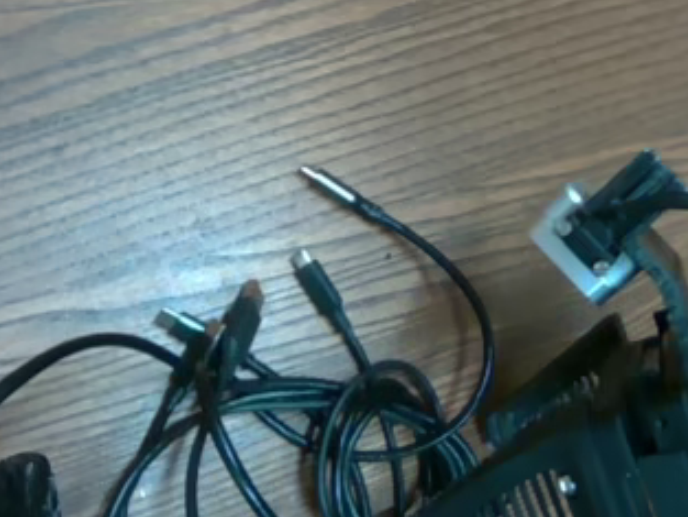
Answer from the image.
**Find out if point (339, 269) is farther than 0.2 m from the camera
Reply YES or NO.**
YES

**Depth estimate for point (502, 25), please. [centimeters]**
39.2 cm

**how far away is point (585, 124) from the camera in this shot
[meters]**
0.396 m

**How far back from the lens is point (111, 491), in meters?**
0.286 m

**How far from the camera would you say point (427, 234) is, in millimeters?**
351 mm

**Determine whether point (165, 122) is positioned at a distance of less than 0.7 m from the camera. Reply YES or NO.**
YES

